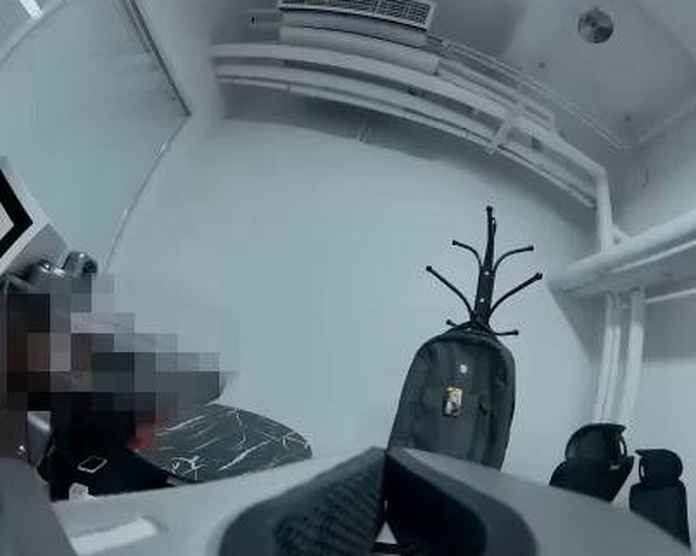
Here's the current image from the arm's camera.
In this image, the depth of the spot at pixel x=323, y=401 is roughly 1.3 metres.
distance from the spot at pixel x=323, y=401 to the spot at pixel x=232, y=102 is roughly 2.3 metres
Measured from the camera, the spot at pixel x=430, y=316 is 1.5 metres away.
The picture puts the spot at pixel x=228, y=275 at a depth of 1.5 metres.
